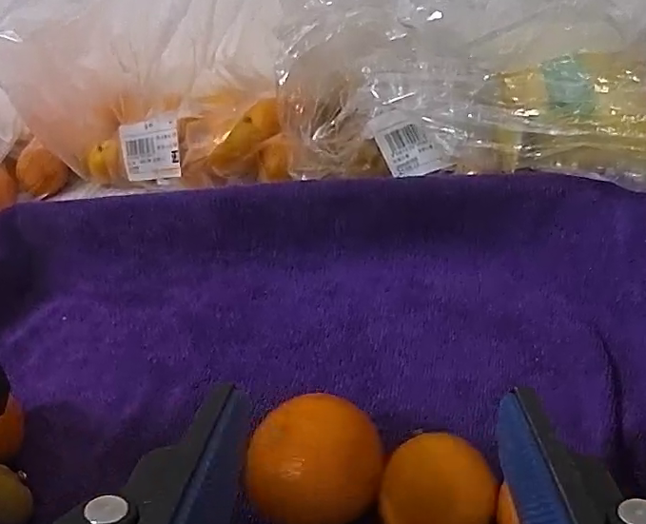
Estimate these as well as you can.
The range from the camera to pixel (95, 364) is 0.242 meters.
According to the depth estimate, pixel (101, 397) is 0.226 meters from the camera.
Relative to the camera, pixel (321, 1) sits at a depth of 0.241 meters.
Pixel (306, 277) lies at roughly 0.262 meters from the camera.
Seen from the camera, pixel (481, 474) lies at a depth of 0.144 meters.
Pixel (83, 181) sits 0.397 meters from the camera.
